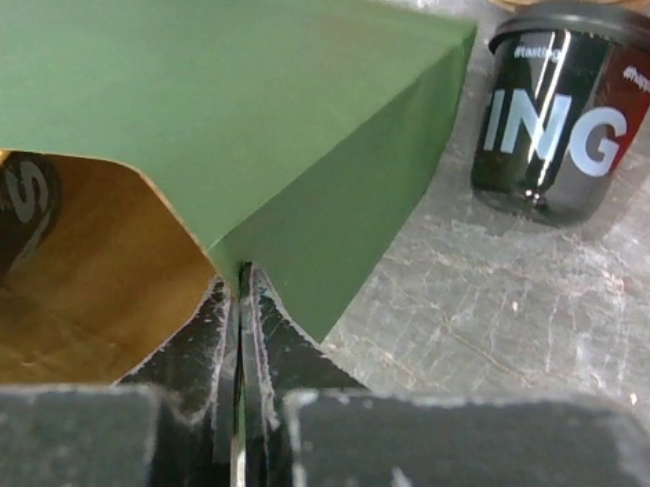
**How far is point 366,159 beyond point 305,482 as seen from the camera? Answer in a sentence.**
Along the optical axis, point 366,159 lies beyond point 305,482 by 6.7 inches.

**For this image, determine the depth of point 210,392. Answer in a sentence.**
Relative to the camera, point 210,392 sits at a depth of 2.9 inches.

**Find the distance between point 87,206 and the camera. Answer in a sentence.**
Along the camera's viewing axis, point 87,206 is 10.8 inches out.

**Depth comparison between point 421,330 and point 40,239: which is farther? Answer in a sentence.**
Checking point 421,330 against point 40,239, the farther from the camera turns out to be point 421,330.

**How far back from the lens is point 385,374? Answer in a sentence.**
The distance between the camera and point 385,374 comes out to 14.5 inches.

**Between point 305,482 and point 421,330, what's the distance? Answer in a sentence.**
In the real scene, point 305,482 and point 421,330 are separated by 13.5 inches, point to point.

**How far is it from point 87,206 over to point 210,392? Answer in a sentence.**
Measured point to point, point 87,206 and point 210,392 are 8.9 inches apart.

